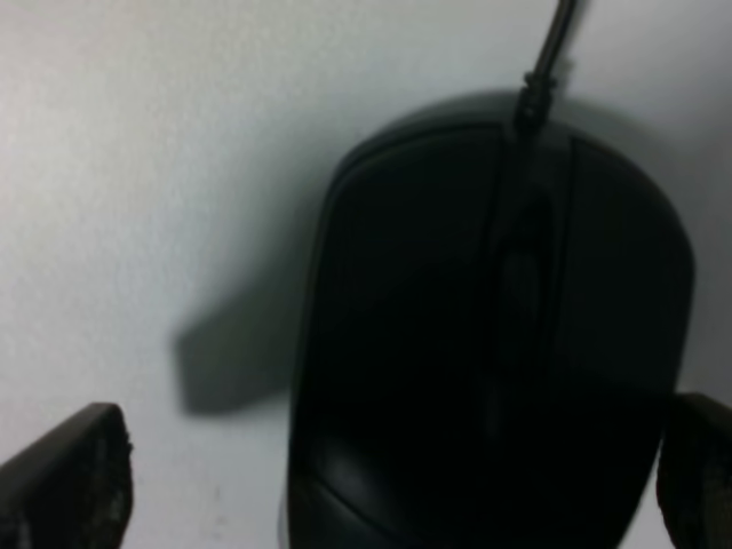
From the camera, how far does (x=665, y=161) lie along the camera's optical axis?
4.67 inches

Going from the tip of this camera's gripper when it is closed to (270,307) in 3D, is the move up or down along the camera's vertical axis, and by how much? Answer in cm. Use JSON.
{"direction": "up", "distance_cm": 2.4}

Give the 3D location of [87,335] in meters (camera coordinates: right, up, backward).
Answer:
(-0.053, -0.011, -0.133)

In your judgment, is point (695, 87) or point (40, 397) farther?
point (40, 397)

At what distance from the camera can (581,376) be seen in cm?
10.1

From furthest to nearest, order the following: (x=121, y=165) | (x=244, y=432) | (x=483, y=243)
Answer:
(x=244, y=432), (x=121, y=165), (x=483, y=243)

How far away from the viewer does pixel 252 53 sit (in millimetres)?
112

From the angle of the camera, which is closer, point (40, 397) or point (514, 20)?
point (514, 20)

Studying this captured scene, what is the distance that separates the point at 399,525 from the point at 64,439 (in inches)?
2.09

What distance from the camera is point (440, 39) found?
111 millimetres

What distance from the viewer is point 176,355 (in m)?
0.134

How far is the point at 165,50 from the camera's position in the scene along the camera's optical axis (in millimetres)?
112

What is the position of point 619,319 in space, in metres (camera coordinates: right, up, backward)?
(0.036, -0.006, -0.101)

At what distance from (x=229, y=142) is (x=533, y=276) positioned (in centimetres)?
5.5

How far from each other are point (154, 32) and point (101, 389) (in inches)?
2.71

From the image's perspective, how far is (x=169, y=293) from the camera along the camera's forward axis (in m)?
0.129

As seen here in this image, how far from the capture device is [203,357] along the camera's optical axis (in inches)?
5.29

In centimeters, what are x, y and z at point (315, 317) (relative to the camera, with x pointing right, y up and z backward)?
(-0.8, -0.6, -10.2)

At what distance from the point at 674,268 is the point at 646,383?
1.7 cm

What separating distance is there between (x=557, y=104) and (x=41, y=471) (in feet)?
0.318

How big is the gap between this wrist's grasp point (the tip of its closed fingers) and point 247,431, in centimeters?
3.4

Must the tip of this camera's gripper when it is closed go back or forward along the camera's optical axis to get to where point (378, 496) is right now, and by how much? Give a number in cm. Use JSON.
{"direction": "back", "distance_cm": 1.8}

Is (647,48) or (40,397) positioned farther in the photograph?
(40,397)

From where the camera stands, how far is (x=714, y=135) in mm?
117

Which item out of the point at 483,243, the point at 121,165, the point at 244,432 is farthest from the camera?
the point at 244,432

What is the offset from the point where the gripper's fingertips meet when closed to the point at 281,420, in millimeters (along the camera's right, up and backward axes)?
(-20, 1, -20)

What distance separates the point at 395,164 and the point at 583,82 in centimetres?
3.8
